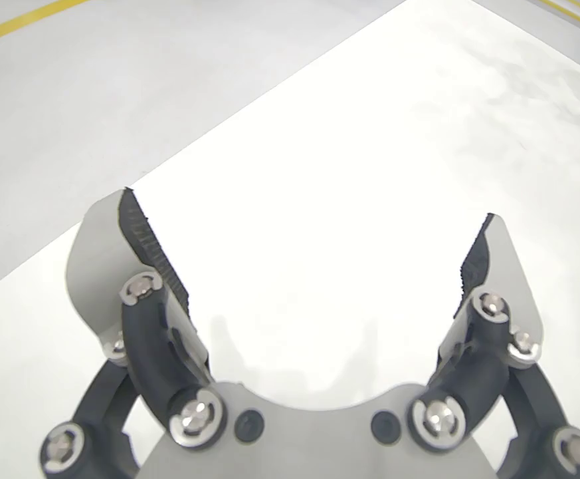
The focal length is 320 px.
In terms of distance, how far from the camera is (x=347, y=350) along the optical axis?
251mm

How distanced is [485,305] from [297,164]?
0.879 ft

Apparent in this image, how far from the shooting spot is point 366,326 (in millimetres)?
262

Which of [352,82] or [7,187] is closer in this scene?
[352,82]

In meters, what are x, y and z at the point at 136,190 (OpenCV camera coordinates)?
(-0.138, -0.044, 0.294)

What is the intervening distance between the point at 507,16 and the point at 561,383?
2.591m

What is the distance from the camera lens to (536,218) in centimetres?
33.8

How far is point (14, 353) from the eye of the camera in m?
0.224

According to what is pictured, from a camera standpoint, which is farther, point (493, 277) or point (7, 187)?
point (7, 187)

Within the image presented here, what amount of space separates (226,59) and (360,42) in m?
1.067

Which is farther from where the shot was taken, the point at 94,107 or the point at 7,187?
the point at 94,107

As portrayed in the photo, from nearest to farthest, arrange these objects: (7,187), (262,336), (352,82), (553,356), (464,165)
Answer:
(262,336)
(553,356)
(464,165)
(352,82)
(7,187)

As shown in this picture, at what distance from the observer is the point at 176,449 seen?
6.0cm

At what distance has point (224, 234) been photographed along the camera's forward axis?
0.284 metres

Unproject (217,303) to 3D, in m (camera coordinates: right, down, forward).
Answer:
(-0.055, 0.048, 0.255)

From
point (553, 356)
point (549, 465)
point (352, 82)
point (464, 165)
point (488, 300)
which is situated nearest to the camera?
point (549, 465)

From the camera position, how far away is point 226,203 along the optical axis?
297mm

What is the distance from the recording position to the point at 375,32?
454 millimetres

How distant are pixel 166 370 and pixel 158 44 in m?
1.605

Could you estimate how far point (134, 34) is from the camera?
132.6cm

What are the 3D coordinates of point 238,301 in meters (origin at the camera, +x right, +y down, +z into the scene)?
(-0.040, 0.047, 0.258)

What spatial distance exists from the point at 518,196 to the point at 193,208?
0.365 m
